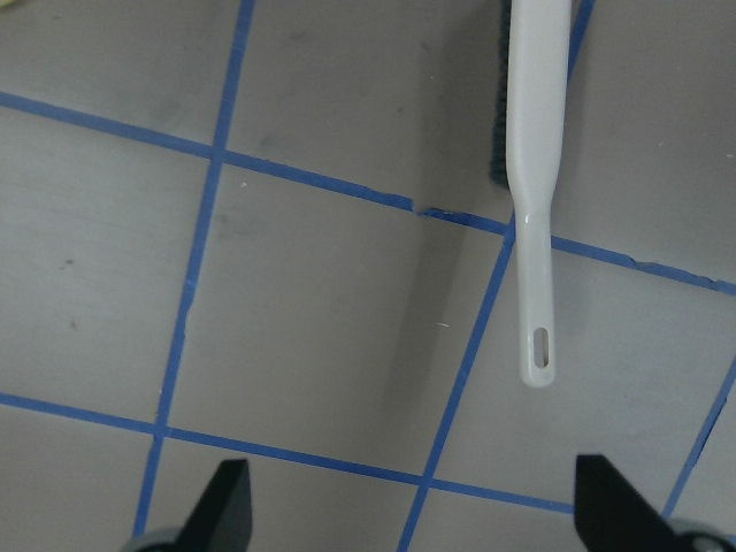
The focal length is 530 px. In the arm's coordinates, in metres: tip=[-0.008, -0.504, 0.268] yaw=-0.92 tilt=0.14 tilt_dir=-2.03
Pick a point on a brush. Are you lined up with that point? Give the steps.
Brush: pixel (530, 109)
Spot straight below the gripper: (365, 274)
Offset right in the image ≈ 0.111 m
Offset up in the image ≈ 0.123 m
Image right, in the arm's axes = (cos(yaw), sin(yaw)) = (cos(-0.92), sin(-0.92)) = (0.606, -0.796)
Image up, in the arm's axes = (-sin(yaw), cos(yaw)) = (0.796, 0.606)
Move = offset right × image right + offset up × image up = 0.111 × (0.606, -0.796) + 0.123 × (0.796, 0.606) = (0.165, -0.014) m
Goal = tip + move = (-0.008, -0.504) + (0.165, -0.014) = (0.157, -0.518) m
Distance to move = √(0.165² + (-0.014)²) = 0.166 m
Lined up (within 0.02 m)? 0.166 ≥ 0.02, so no
